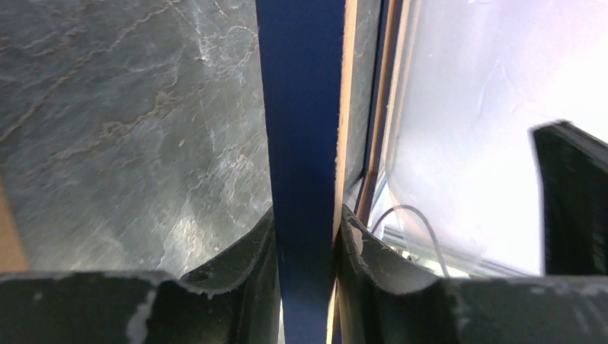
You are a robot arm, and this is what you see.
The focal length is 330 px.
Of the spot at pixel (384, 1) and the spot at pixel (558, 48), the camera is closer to the spot at pixel (384, 1).
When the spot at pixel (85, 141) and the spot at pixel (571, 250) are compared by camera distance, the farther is the spot at pixel (571, 250).
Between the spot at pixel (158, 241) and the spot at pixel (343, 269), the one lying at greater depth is the spot at pixel (158, 241).
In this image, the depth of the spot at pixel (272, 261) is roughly 10.5cm.
